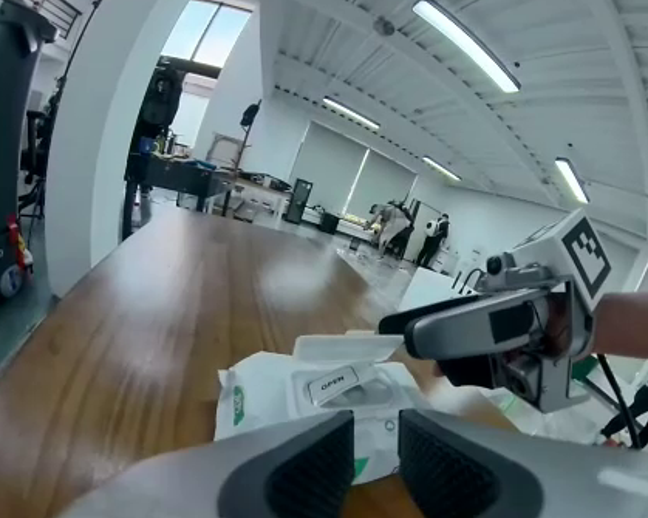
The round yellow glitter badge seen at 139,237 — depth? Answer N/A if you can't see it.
N/A
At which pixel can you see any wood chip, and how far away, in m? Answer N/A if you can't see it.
N/A
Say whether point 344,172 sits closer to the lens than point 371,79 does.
no
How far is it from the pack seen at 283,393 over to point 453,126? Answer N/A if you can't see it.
4.57 m
